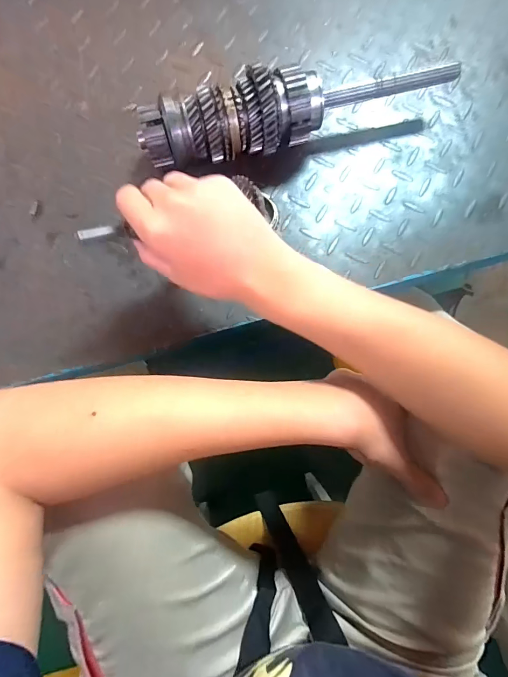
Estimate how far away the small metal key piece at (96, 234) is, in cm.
27.8
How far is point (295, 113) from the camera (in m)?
0.350
